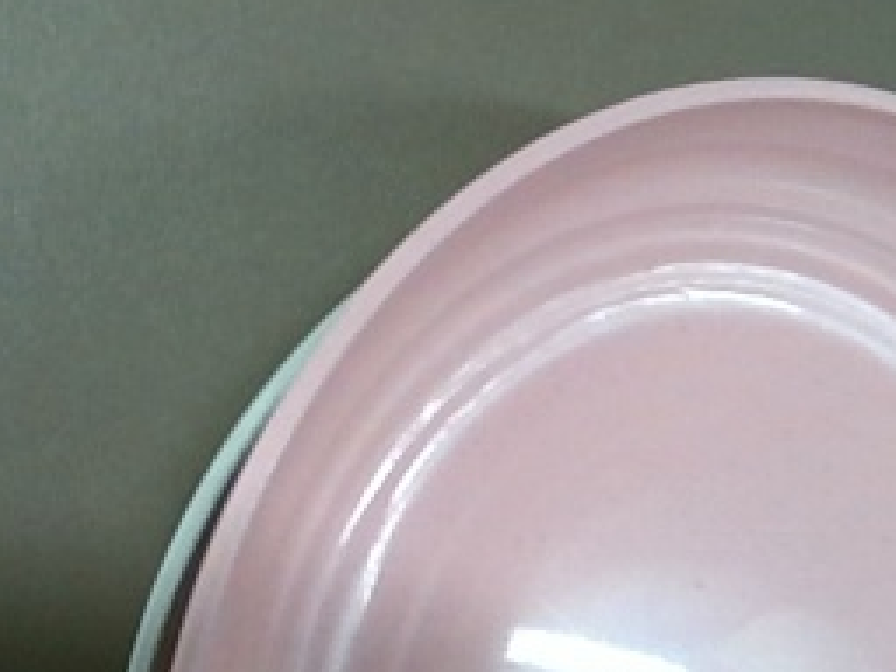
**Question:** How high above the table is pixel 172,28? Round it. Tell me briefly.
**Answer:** Its height is 0 cm.

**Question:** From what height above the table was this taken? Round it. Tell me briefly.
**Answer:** It's 21 cm up.

